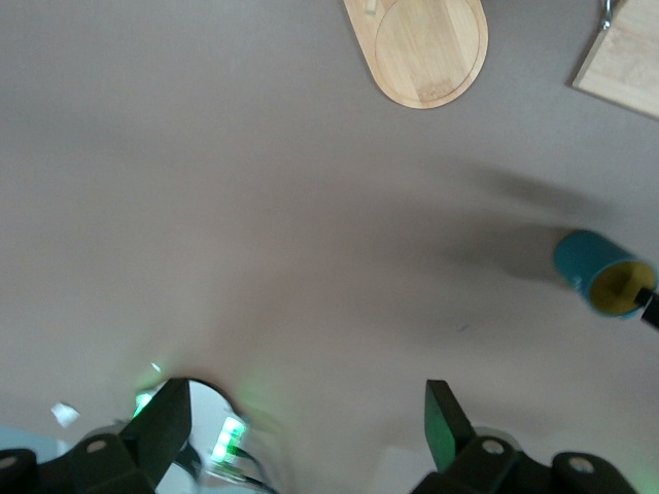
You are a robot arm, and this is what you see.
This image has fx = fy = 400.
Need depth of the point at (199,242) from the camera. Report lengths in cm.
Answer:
Somewhere near 58.6 centimetres.
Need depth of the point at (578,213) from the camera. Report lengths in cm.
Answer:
Somewhere near 54.1 centimetres.
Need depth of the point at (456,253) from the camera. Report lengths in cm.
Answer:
Somewhere near 57.3 centimetres.
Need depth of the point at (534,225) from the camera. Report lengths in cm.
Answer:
Somewhere near 55.1 centimetres.
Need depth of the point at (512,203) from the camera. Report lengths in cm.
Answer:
Somewhere near 53.9 centimetres.
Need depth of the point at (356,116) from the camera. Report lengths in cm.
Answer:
Somewhere near 50.3 centimetres.
